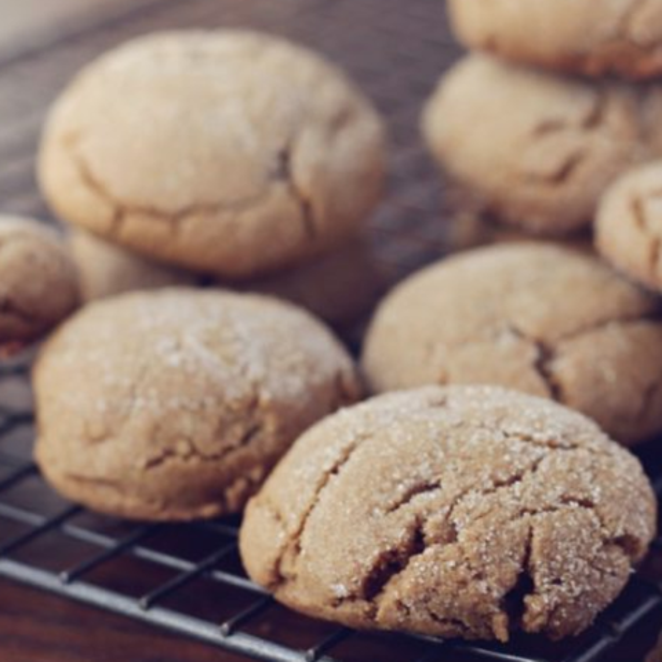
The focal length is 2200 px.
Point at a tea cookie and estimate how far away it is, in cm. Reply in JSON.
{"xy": [451, 515], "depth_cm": 33.2}
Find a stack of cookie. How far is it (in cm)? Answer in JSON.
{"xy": [217, 170], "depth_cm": 40.5}
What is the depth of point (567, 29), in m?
0.414
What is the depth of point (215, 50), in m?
0.428
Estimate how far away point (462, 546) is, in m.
0.329
